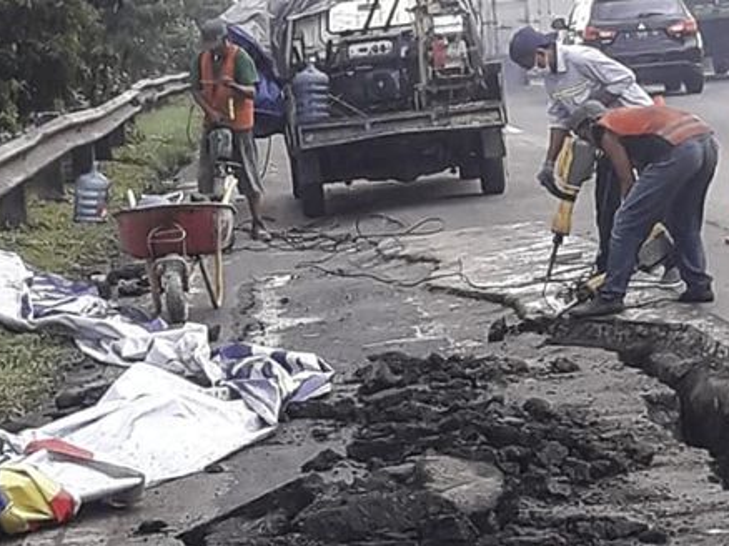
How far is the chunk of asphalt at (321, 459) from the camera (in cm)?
650.8
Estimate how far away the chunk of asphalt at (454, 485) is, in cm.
588.3
